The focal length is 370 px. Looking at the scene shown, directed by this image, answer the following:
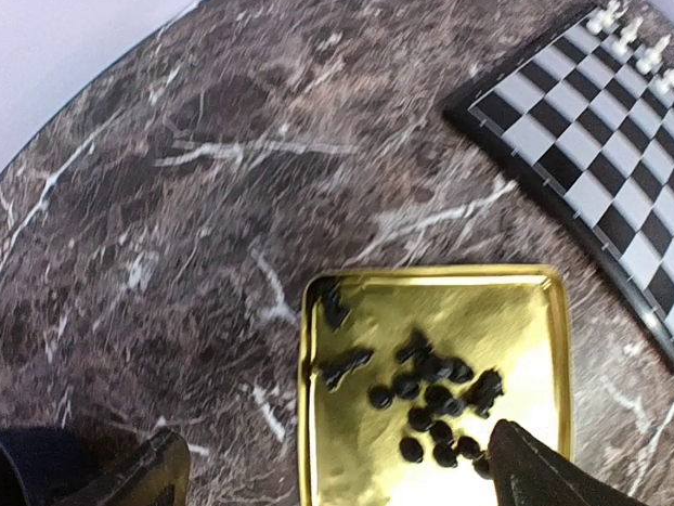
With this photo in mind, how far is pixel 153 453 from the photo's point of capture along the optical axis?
74 mm

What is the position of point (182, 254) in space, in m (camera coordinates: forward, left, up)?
(0.257, 0.113, -0.001)

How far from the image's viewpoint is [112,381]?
0.772 ft

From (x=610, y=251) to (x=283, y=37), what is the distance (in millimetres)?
330

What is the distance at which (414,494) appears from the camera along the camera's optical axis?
0.660 ft

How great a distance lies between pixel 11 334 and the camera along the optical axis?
0.252m

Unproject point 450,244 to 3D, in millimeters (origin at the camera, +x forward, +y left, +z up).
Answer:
(244, -77, 6)

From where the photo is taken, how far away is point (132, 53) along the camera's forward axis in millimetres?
326

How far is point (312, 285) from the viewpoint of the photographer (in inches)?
9.40

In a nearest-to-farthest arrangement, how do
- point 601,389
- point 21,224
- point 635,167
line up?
point 601,389 < point 635,167 < point 21,224

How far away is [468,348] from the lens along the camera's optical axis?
0.225 meters

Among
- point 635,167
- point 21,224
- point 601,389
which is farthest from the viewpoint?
point 21,224

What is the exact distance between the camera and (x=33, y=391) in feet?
0.776

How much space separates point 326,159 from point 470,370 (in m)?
0.176

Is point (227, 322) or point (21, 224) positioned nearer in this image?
point (227, 322)

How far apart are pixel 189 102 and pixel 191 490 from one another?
0.315 m

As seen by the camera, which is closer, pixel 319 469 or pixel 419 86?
pixel 319 469

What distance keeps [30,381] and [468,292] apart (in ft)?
1.215

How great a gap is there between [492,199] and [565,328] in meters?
0.105

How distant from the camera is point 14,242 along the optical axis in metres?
0.277

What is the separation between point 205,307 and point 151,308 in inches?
1.79

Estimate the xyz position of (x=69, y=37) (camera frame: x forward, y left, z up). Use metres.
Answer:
(0.281, 0.287, 0.234)

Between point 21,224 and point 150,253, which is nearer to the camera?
point 150,253
